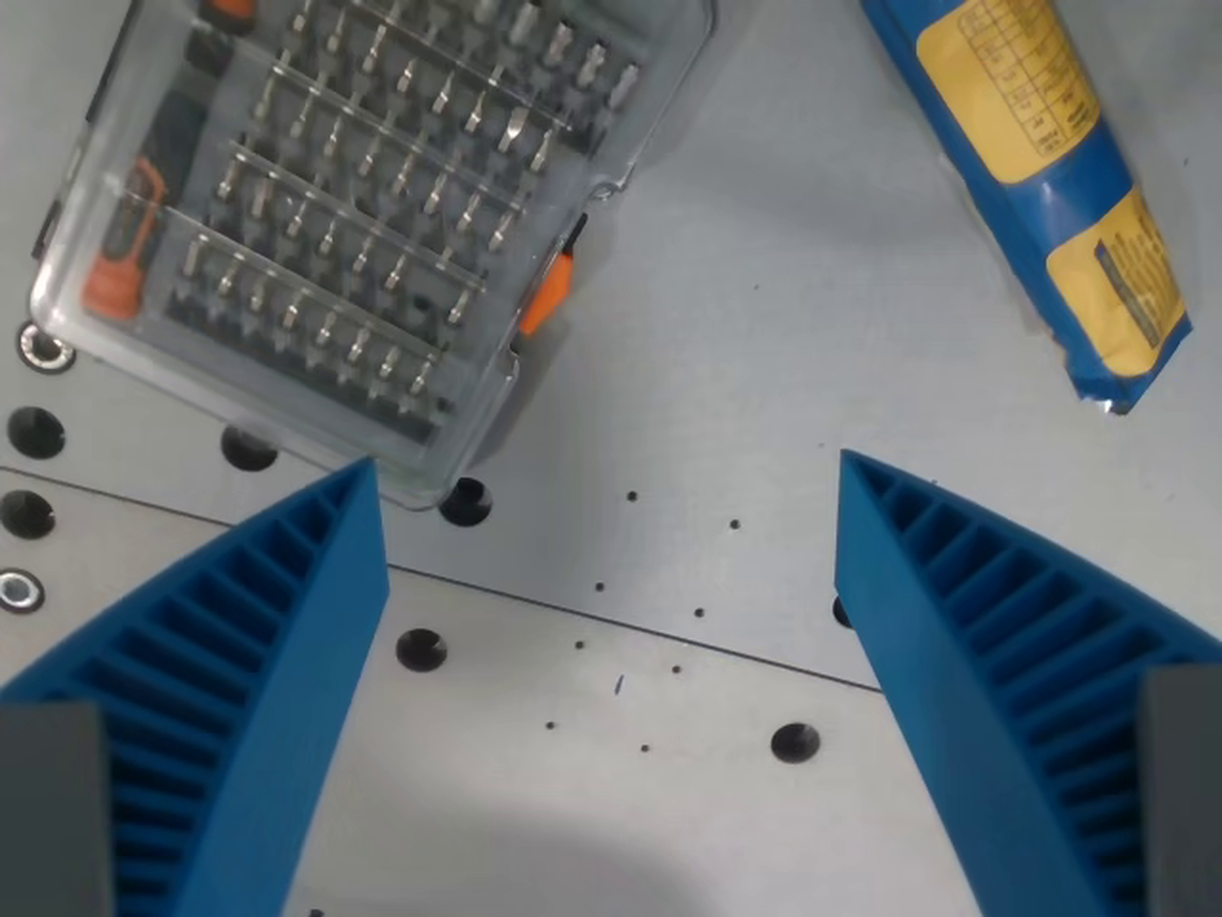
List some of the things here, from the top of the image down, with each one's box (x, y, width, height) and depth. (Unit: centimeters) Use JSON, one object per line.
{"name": "screwdriver bit set case", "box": [32, 0, 680, 508], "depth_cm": 32.5}
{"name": "blue yellow snack wrapper", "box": [863, 0, 328, 413], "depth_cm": 30.0}

